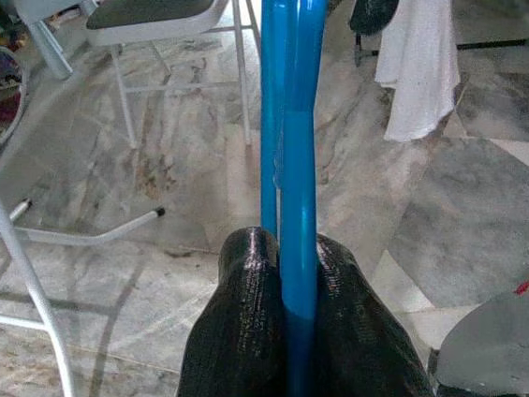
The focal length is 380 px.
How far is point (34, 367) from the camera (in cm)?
89.0
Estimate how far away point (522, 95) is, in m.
1.135
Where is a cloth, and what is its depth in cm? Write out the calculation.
Position in the image: (417, 65)
Edge pixels: (376, 73), (457, 64)
Apparent size = sqrt((457 - 376)**2 + (73 - 64)**2) = 81 px
Real size ~ 18.7 cm
Distance from the camera = focal length * real size / apparent size = 380 * 18.7 / 81 = 87.7 cm
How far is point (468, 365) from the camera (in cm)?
34.2
